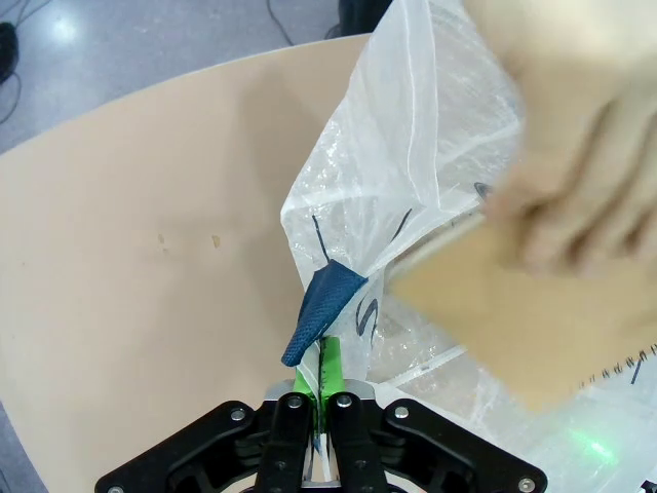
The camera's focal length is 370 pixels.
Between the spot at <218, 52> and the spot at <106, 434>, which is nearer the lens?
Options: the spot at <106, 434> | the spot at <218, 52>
the spot at <106, 434>

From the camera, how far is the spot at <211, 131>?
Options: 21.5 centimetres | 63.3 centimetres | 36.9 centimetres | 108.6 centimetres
36.9 centimetres

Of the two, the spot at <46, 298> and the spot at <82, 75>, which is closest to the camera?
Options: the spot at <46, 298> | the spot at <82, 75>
the spot at <46, 298>

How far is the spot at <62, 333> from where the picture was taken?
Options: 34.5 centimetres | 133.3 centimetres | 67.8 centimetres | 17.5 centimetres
34.5 centimetres

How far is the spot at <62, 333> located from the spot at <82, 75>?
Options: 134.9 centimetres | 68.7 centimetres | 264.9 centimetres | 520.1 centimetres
134.9 centimetres

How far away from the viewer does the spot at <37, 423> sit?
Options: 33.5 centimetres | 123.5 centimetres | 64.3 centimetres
33.5 centimetres

